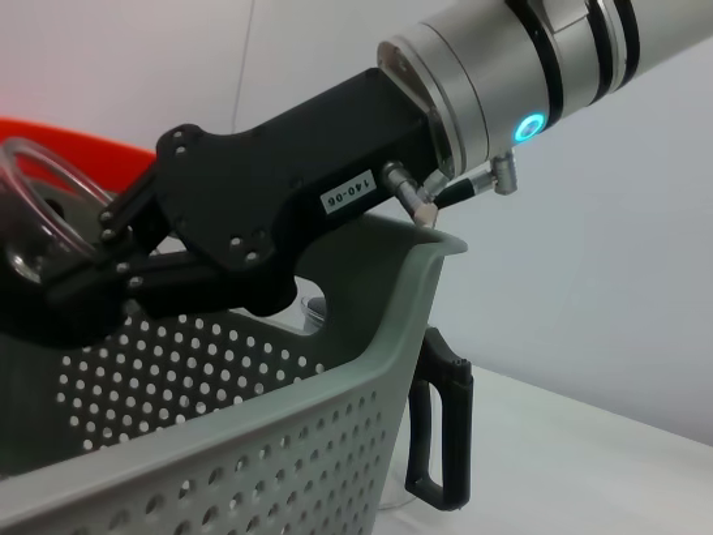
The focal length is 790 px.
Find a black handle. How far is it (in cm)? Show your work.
Position in the image: (441, 368)
Edges: (437, 508), (442, 337)
Size in the image = √((442 − 437)² + (508 − 337)²) = 171 px
Real size ≈ 10.5 cm
Distance = focal length × real size / size in the image = 790 × 10.5 / 171 = 48.5 cm
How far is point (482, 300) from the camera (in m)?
0.925
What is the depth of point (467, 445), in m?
0.481
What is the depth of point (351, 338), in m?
0.361
